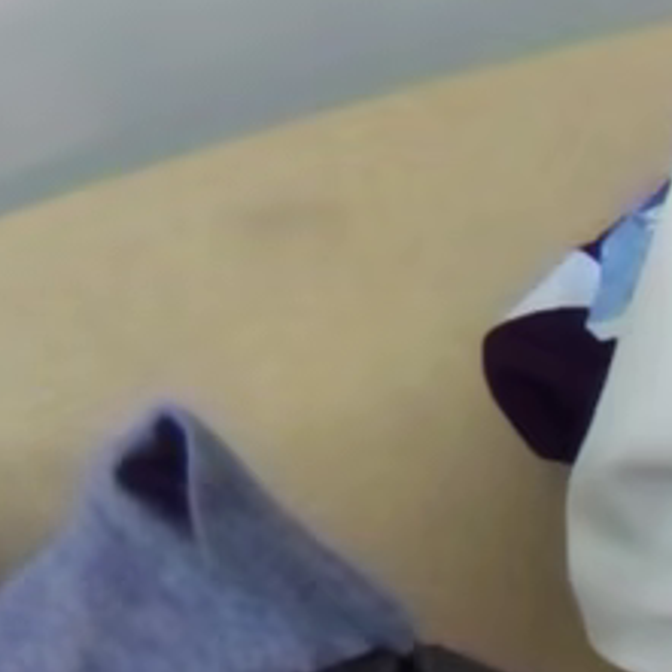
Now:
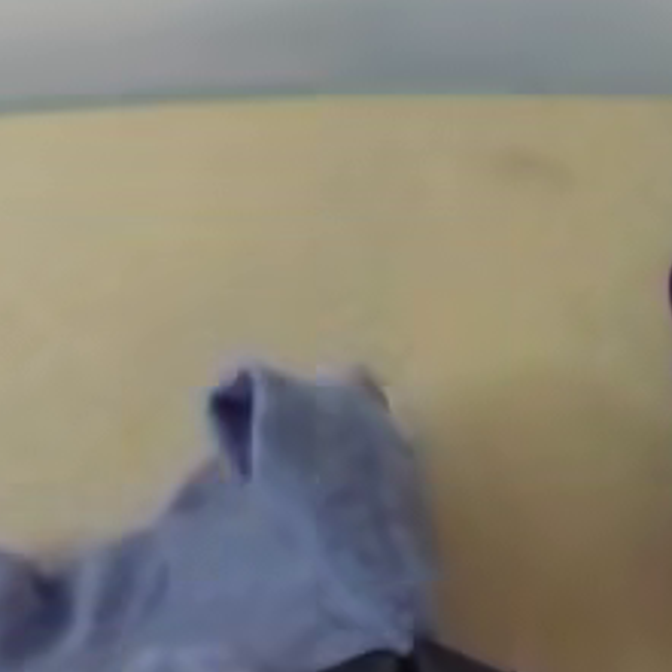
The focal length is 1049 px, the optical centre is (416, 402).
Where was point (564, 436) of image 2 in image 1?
[415, 560]
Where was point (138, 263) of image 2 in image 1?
out of view
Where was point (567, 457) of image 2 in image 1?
[425, 587]
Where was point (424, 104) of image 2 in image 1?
[158, 174]
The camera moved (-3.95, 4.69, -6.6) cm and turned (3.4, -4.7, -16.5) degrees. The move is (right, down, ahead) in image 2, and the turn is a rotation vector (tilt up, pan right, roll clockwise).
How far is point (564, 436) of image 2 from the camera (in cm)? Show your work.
Match in image 1: (415, 560)
Lens distortion: small
Without the rotation = (415, 560) rotated by (-3.4, 4.7, 16.5) degrees = (446, 629)
Disparity in y = 629 - 436 = 193 px
Pixels from centre = 629 - 402 = 227 px
Depth = (focal length * move down - pixels from centre * move ahead) / disparity = (1049 * 4.69 - 227 * (-6.6)) / 193 = (4919.81 - (-1498.2)) / 193 = 6418.01 / 193 = 33.3 cm
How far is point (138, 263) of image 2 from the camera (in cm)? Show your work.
Match in image 1: out of view, so can't triangulate
Depth ≈ 37.3 cm
